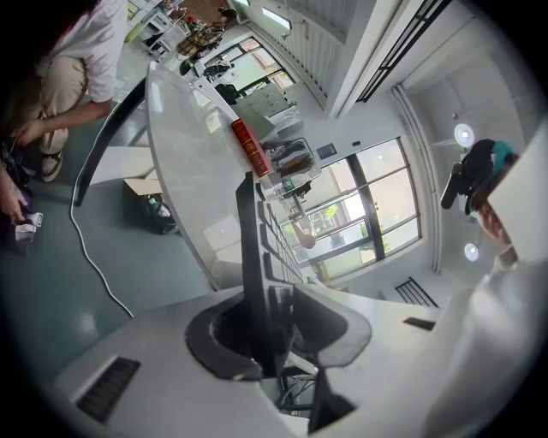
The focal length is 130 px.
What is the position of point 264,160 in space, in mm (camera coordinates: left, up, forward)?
(50, 271, 537)

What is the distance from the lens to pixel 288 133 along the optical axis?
2735 millimetres

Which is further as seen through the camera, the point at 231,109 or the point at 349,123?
the point at 349,123

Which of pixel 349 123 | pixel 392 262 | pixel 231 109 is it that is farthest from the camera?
pixel 392 262

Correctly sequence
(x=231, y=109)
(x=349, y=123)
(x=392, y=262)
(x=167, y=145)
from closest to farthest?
(x=167, y=145) < (x=231, y=109) < (x=349, y=123) < (x=392, y=262)

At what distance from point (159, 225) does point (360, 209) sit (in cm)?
417.0

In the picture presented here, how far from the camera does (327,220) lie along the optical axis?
3.548 metres

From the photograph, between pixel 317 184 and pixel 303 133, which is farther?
pixel 317 184

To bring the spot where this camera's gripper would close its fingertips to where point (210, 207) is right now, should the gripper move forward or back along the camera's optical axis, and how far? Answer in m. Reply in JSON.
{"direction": "forward", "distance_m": 0.074}

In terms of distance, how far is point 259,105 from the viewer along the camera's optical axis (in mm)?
2413

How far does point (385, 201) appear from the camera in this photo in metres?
3.127

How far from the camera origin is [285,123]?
2502 millimetres

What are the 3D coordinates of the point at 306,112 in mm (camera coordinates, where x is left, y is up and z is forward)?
(-789, 2744, 2627)

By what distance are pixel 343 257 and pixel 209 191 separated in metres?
4.348

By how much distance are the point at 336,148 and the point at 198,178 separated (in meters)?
3.545

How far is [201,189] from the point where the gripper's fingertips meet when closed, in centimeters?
17.3

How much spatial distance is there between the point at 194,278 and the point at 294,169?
8.829 feet

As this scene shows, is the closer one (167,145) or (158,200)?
(167,145)

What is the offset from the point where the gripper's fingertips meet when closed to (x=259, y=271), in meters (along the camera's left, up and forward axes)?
(0.018, 0.020, -0.029)

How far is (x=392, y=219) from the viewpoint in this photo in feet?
10.539

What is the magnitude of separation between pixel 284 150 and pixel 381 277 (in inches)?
189.57

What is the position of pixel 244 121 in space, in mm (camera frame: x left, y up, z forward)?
(691, 2246, 2414)

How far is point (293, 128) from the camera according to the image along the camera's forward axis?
2.643 m

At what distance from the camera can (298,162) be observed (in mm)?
2706

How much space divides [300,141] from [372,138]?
1.998 metres

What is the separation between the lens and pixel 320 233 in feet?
12.042

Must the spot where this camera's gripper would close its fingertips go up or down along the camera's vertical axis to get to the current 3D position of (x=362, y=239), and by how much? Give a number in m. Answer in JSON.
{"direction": "down", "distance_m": 0.515}
